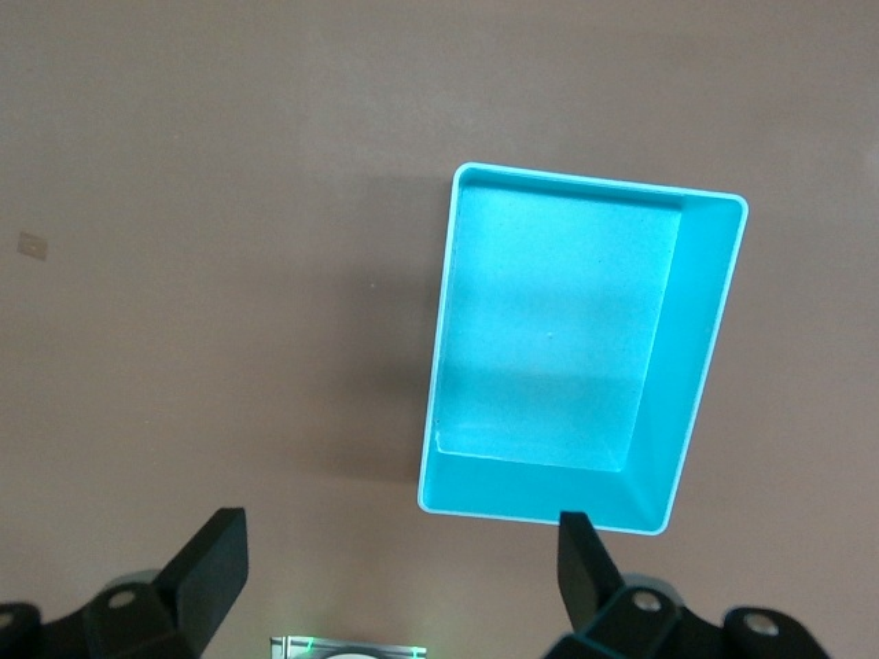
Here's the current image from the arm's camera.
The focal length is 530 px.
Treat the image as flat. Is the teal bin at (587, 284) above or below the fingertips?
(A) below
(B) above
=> B
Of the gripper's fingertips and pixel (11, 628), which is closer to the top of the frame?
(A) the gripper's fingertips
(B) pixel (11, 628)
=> A
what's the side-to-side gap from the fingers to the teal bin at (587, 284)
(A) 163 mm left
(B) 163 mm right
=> B
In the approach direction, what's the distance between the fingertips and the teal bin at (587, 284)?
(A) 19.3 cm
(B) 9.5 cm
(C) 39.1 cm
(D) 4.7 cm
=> C
